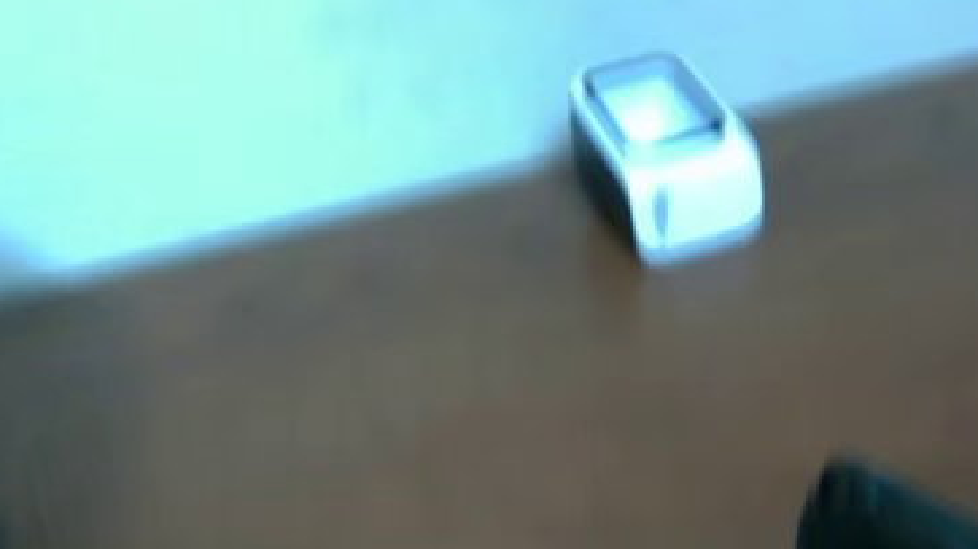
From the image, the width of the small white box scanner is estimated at 0.110 m.
